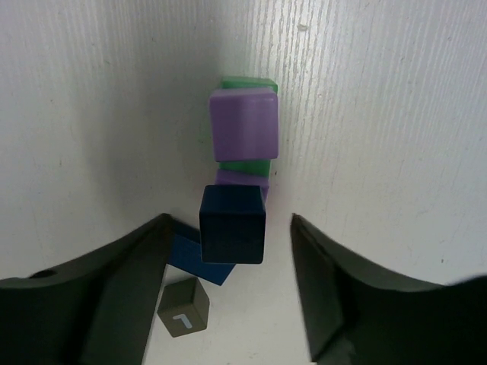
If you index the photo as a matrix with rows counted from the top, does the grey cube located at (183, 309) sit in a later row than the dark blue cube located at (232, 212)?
Yes.
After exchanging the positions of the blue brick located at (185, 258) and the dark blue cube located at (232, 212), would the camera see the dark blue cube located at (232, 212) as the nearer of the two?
No.
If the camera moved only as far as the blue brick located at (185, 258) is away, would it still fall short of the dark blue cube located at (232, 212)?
No.
